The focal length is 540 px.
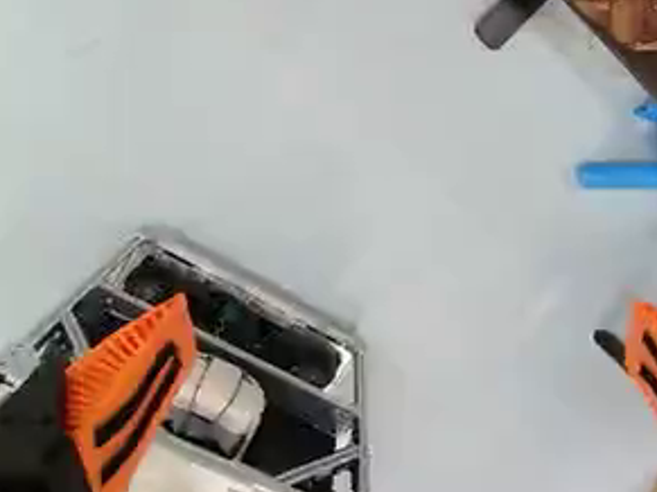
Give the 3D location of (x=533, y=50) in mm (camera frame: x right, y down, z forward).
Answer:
(440, -420, 1079)

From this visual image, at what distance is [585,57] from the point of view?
107.6 centimetres

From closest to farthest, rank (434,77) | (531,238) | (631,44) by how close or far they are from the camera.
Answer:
(631,44) < (434,77) < (531,238)

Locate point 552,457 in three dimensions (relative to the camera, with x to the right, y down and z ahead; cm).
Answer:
(62.7, 59.3, 148.3)

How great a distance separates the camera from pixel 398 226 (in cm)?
124.7

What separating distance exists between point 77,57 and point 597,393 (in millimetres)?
1477

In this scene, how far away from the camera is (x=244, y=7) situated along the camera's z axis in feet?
3.55

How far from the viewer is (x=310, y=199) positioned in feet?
4.04

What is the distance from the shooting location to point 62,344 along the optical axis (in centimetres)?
81.1

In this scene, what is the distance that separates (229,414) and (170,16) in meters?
0.77

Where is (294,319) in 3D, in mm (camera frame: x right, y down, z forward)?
(-68, 157, 1216)

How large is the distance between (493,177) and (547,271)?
0.945 ft

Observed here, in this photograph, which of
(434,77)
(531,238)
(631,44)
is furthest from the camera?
(531,238)

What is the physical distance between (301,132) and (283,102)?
0.07 m

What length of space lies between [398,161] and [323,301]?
38.7 cm

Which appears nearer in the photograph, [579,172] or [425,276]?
[579,172]

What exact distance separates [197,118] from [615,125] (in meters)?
0.93

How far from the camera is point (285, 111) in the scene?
1.16 metres

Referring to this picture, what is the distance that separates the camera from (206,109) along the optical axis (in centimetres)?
116.7

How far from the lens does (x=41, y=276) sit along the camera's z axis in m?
1.32

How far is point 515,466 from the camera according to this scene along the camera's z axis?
1.50 m

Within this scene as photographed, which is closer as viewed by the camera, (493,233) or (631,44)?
(631,44)
